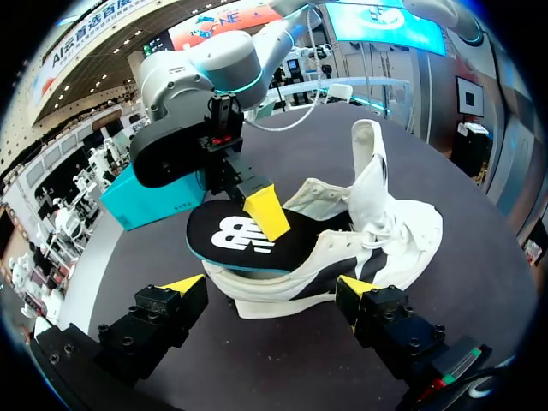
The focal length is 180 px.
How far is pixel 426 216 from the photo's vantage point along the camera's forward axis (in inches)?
5.97

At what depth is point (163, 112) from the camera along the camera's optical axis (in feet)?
0.550

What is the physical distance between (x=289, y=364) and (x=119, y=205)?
512 millimetres

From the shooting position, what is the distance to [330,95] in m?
1.531

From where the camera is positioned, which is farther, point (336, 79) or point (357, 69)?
point (357, 69)

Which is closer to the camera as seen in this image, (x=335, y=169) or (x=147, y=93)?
(x=147, y=93)

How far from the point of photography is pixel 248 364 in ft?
0.482

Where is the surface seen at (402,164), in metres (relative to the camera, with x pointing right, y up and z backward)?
(0.293, 0.101, -0.320)

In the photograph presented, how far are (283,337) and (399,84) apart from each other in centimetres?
282.1

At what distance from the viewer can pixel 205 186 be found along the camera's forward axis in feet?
0.644

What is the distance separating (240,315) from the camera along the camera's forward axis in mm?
189

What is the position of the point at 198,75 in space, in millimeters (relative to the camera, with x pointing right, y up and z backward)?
(-90, 163, -162)

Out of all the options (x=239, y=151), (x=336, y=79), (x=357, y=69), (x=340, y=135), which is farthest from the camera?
(x=357, y=69)

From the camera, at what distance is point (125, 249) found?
0.361 m

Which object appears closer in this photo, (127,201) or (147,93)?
(147,93)

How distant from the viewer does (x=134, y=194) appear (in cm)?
34.7

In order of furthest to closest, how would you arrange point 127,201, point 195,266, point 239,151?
point 127,201
point 195,266
point 239,151

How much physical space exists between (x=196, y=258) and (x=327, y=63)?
18.642ft

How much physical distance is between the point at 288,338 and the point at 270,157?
431 mm

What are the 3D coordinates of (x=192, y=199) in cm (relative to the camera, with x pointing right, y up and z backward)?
(-18.0, 2.4, -38.1)

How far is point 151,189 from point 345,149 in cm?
48.0

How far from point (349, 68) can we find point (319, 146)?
465.1 cm

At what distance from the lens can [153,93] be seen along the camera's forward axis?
5.93 inches
